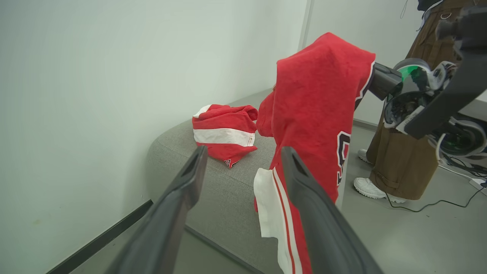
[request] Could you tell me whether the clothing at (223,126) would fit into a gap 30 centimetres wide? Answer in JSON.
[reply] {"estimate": true}
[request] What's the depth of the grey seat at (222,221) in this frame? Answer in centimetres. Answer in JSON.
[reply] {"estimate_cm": 46}
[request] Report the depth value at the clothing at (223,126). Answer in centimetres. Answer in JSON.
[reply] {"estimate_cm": 45}
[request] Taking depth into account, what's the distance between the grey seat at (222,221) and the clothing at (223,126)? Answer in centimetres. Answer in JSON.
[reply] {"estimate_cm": 24}
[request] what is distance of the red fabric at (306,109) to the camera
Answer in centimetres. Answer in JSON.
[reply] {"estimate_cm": 20}
